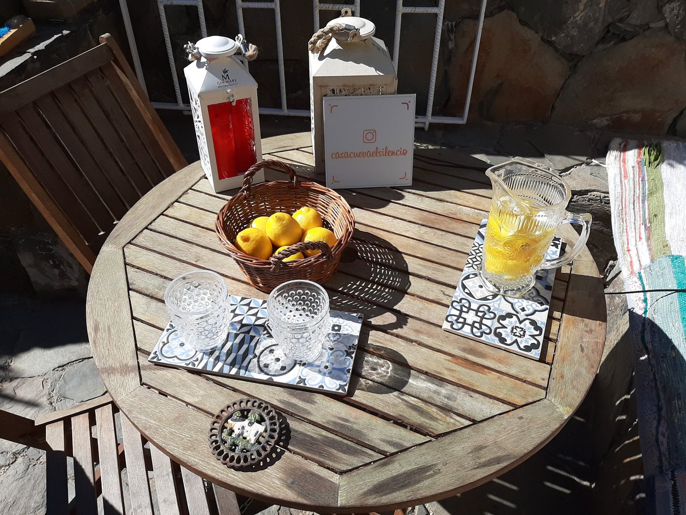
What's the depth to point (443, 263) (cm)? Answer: The camera is 116.5 cm from point (443, 263).
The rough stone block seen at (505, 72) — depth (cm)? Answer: It's roughly 190.9 cm from the lens.
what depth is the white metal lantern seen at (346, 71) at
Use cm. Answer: It's roughly 121.1 cm from the lens.
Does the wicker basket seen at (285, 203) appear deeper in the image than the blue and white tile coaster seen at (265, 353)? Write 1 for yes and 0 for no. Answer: 1
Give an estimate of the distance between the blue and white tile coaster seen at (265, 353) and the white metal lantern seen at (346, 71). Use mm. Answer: They're about 505 mm apart.
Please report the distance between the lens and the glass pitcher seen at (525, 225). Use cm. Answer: It's roughly 102.7 cm from the lens.
